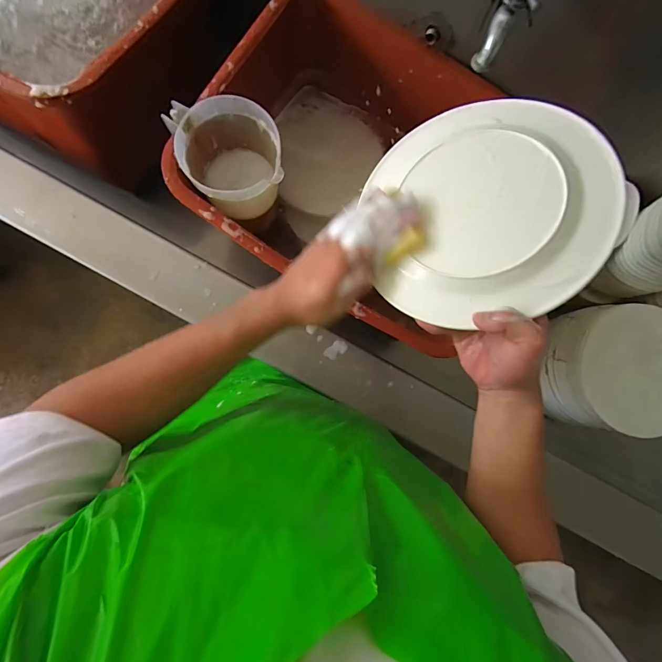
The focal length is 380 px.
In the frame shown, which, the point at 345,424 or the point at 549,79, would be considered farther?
the point at 549,79

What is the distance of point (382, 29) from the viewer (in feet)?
2.001

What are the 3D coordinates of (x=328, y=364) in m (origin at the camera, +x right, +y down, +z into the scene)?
(-0.005, 0.058, 0.642)

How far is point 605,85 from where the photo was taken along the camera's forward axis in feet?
1.919

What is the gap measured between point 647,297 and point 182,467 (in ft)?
2.904

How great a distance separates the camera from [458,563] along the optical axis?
22.2cm

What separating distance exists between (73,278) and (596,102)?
1459mm

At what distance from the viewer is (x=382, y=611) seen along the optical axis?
0.187m

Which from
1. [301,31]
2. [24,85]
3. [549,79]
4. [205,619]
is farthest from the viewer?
[301,31]

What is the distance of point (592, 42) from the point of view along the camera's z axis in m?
0.566

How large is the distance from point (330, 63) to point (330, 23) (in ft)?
0.196

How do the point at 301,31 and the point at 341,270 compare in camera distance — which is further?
the point at 301,31

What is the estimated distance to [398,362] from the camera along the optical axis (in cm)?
90.4

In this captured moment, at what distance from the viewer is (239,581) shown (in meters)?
0.177

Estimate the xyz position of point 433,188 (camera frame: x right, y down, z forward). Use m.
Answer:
(0.103, -0.143, 0.380)

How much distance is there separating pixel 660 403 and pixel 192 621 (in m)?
0.830

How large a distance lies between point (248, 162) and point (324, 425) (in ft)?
1.636

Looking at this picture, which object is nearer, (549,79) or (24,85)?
(24,85)

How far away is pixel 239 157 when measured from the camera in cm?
65.0

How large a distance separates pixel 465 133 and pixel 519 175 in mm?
74

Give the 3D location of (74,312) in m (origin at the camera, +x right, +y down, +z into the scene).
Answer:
(-0.868, -0.063, 1.279)

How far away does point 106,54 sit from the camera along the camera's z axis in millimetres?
526

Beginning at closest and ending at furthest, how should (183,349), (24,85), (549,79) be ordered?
(183,349), (24,85), (549,79)
